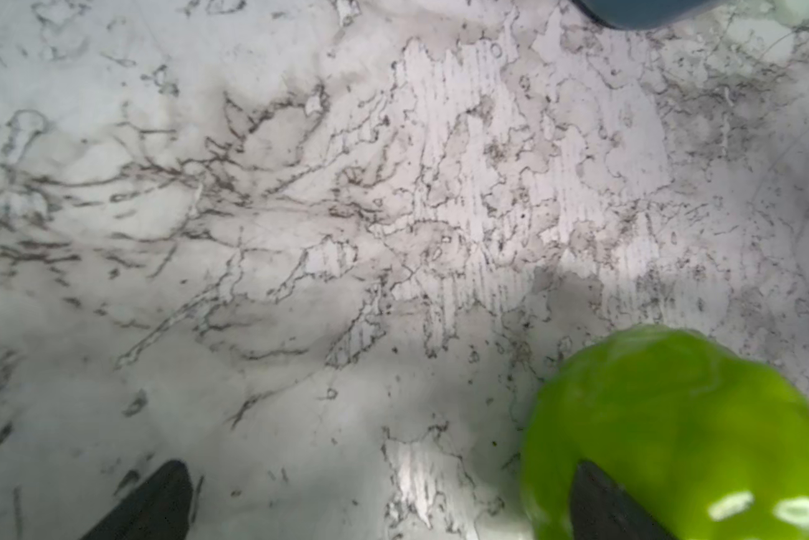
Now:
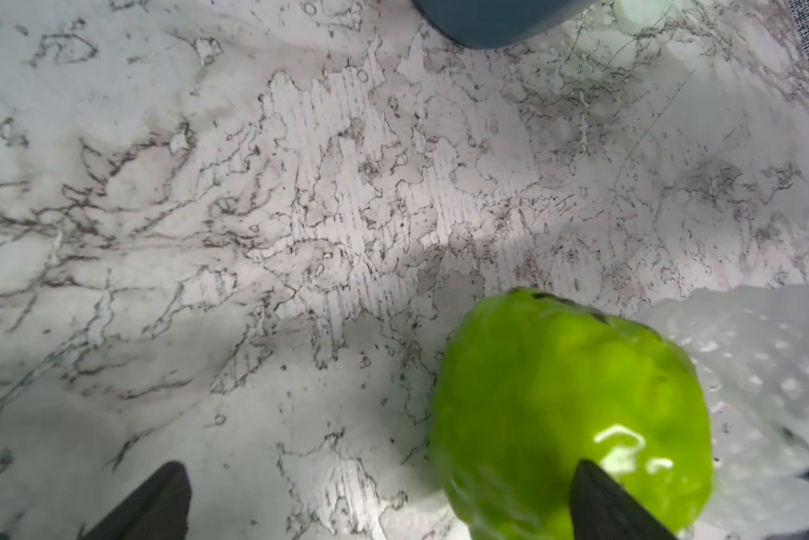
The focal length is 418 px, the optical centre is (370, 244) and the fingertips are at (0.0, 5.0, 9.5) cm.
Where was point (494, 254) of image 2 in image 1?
[616, 260]
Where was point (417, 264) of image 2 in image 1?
[535, 260]
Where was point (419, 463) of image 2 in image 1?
[519, 471]
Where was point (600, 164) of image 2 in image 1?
[740, 172]
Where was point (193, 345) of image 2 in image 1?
[312, 315]
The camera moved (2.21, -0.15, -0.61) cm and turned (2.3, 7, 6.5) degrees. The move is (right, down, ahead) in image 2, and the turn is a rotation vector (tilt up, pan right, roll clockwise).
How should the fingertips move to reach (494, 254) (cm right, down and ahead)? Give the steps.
In image 1: (616, 260)
Lens distortion: small
Without the rotation = (616, 260) rotated by (-2.3, -7, -6.5) degrees = (553, 252)
Parallax in x = 553 - 494 = 59 px
Pixels from centre = 553 - 370 = 183 px
Depth = (focal length × move right - pixels from centre × move ahead) / parallax = (418 × 2.21 - 183 × (-0.61)) / 59 = (923.78 - (-111.63)) / 59 = 1035.41 / 59 = 17.5 cm
Right of the camera = (x - centre x) × depth / focal length = (494 - 370) × 17.5 / 418 = 5.2 cm
Down from the camera = (y - centre y) × depth / focal length = (254 - 244) × 17.5 / 418 = 0.4 cm
Offset = (right, down, depth) - fingertips = (5.2, 0.4, 17.5) - (0.0, 5.0, 9.5) = (5.2, -4.6, 8.0) cm
Would closing now pinch that exact spot? no
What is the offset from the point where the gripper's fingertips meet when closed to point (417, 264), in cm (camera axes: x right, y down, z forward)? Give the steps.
In image 1: (535, 260)
Lens distortion: small
Without the rotation = (535, 260) rotated by (-2.3, -7, -6.5) degrees = (480, 261)
Parallax in x = 480 - 417 = 63 px
Pixels from centre = 480 - 370 = 110 px
Depth = (focal length × move right - pixels from centre × move ahead) / parallax = (418 × 2.21 - 110 × (-0.61)) / 63 = (923.78 - (-67.1)) / 63 = 990.88 / 63 = 15.7 cm
Right of the camera = (x - centre x) × depth / focal length = (417 - 370) × 15.7 / 418 = 1.8 cm
Down from the camera = (y - centre y) × depth / focal length = (264 - 244) × 15.7 / 418 = 0.8 cm
Offset = (right, down, depth) - fingertips = (1.8, 0.8, 15.7) - (0.0, 5.0, 9.5) = (1.8, -4.2, 6.2) cm
Would closing now pinch that exact spot? no
